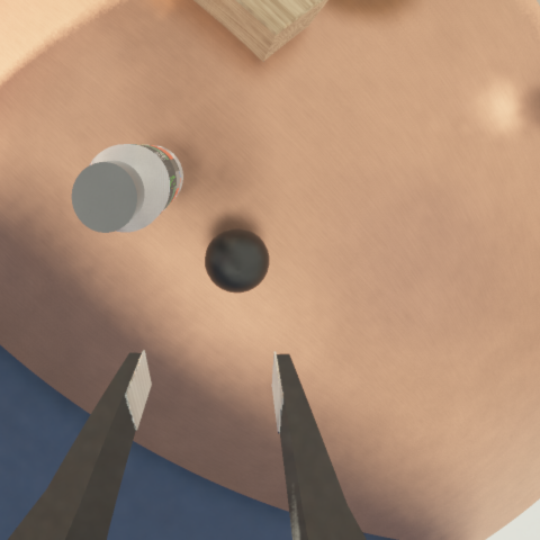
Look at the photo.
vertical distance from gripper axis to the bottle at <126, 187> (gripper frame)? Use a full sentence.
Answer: In the eye-in-hand camera, the up/down gap between the gripper's aim and the bottle at <126, 187> is 2.1 in up.
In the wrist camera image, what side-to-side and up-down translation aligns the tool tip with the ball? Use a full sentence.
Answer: Before approaching the ball, the arm must first move 0.3 in right and 0.1 in up.
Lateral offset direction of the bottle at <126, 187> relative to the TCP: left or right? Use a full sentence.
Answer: From the hand's current position, the bottle at <126, 187> is to the left.
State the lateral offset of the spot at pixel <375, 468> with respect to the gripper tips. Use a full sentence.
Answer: The left/right displacement of the spot at pixel <375, 468> relative to the tool tip is 7.4 in right.
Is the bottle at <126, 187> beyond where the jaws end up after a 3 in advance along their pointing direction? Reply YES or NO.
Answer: NO
